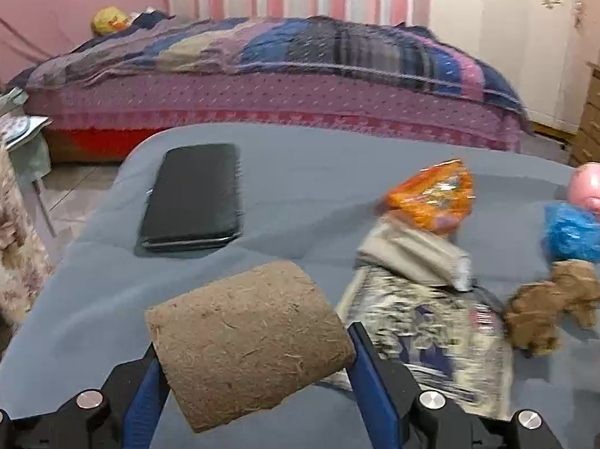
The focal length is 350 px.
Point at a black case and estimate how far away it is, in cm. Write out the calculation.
Position in the image: (194, 197)
Endpoints: (148, 199), (239, 195)
Apparent size = √((239 - 148)² + (199 - 195)²) = 91 px
Actual size ≈ 8.0 cm
Depth = focal length · actual size / apparent size = 350 · 8.0 / 91 = 30.8 cm
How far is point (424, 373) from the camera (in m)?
0.165
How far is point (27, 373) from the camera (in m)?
0.177
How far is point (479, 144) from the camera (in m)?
1.022
